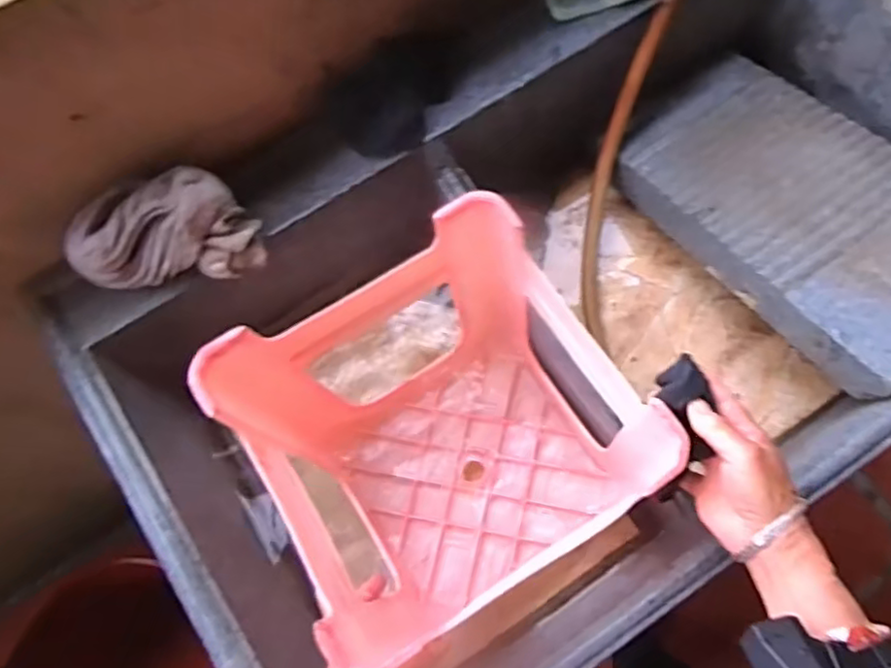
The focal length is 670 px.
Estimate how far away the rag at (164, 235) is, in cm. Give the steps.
Edge pixels: (62, 244), (260, 221)
Actual size ≈ 18.2 cm
Size in pixels = √((260 − 62)² + (244 − 221)²) = 199 px
Depth = focal length × actual size / size in pixels = 670 × 18.2 / 199 = 61.3 cm
